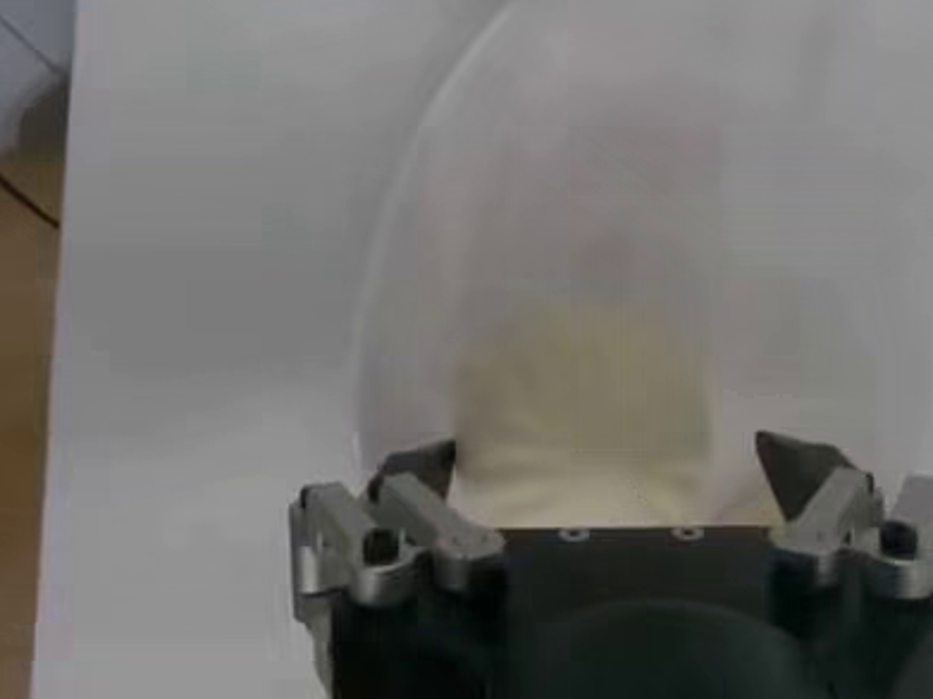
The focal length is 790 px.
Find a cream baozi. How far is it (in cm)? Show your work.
Location: (583, 382)
Opposite edges: (454, 417), (709, 417)
Size in pixels = 709 - 454 = 255 px
Actual size ≈ 8.3 cm
Distance = focal length × actual size / size in pixels = 790 × 8.3 / 255 = 25.7 cm
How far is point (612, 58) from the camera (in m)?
0.23
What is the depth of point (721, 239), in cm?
25.5
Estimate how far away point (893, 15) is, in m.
0.25
